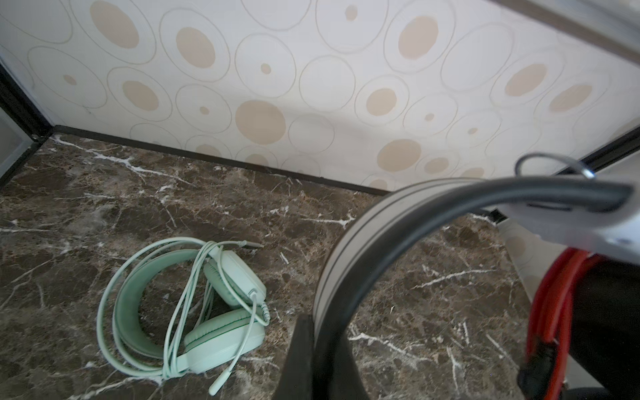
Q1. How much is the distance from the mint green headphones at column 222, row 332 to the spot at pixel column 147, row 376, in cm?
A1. Approximately 14.3 cm.

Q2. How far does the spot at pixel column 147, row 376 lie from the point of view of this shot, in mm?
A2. Approximately 306 mm.

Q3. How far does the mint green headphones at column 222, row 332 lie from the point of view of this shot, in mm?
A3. Approximately 272 mm.

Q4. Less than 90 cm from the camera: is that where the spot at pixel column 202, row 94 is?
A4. Yes.

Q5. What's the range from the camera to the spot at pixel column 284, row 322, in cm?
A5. Approximately 38.5 cm.

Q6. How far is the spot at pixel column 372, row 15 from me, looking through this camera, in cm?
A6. Approximately 32.6 cm.

